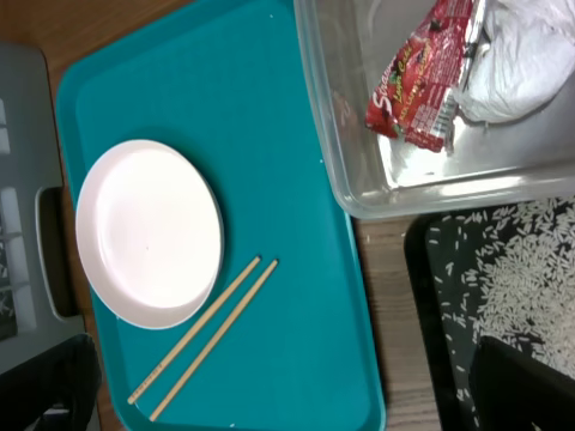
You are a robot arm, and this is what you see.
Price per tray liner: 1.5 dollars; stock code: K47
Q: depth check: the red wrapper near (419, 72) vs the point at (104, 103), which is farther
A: point at (104, 103)
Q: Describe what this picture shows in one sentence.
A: A teal tray with a pale round dish and two thin wooden sticks sits on a wooden surface, next to a clear container holding a red packet and crumpled white material, a black tray scattered with small white grains, and a grey plastic basket.
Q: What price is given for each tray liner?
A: 1.5 dollars
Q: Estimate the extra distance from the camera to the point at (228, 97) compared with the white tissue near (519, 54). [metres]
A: 0.130
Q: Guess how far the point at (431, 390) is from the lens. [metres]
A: 0.301
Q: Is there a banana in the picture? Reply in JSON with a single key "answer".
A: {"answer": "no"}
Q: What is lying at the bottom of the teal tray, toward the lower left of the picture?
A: It is a pair of wooden chopsticks.
